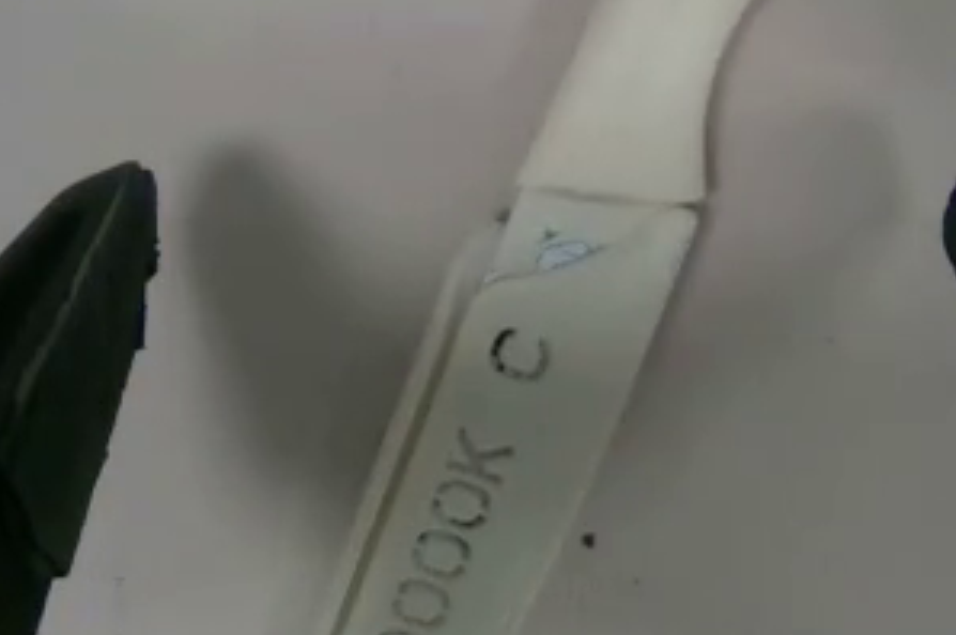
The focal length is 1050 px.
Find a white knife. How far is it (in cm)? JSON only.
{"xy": [559, 283], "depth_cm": 13.8}
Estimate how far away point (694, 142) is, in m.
0.137
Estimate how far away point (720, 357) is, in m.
0.146
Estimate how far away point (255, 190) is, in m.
0.144
